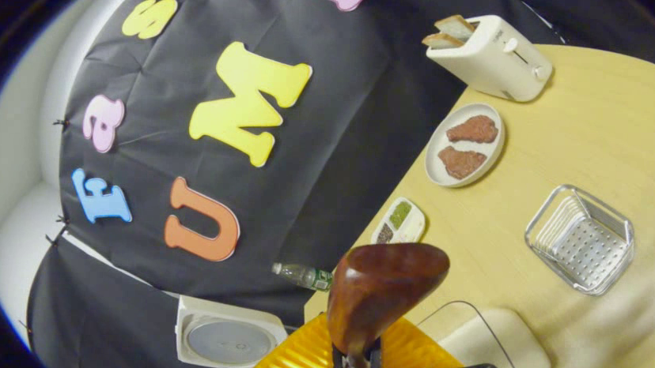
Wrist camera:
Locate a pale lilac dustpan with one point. Not in frame.
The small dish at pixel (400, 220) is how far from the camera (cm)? 56.1 cm.
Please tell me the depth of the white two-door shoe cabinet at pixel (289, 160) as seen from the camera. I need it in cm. No white two-door shoe cabinet in this image.
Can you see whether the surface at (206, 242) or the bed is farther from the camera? Not in frame.
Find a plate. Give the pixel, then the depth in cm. (464, 145), 46.5 cm
